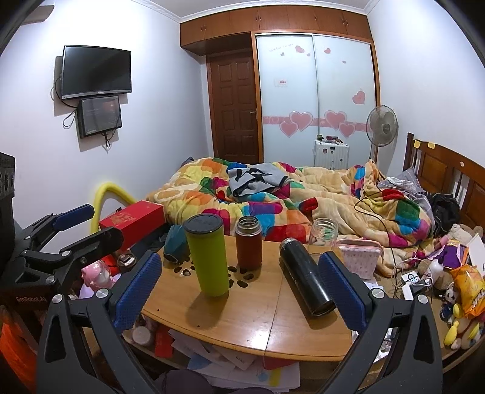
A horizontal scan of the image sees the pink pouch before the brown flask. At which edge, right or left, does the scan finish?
left
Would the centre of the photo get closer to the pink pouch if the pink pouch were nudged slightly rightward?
no
